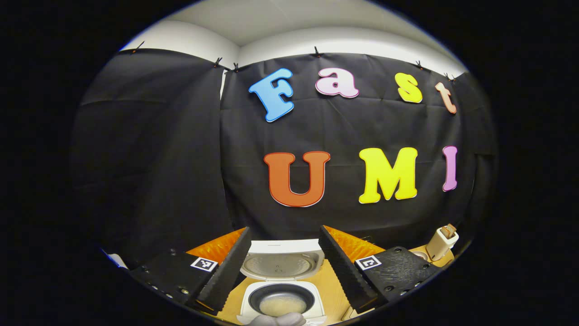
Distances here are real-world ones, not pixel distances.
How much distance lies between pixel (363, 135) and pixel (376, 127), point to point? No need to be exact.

Just about 8 cm.

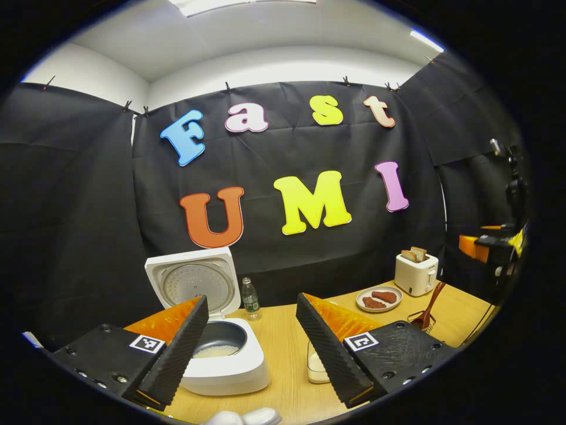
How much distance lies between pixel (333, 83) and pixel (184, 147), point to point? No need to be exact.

Just about 95 cm.

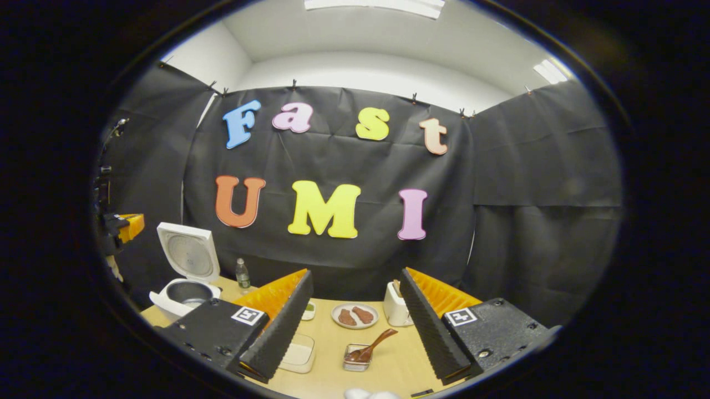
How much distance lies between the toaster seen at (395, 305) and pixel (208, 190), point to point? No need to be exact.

Just about 109 cm.

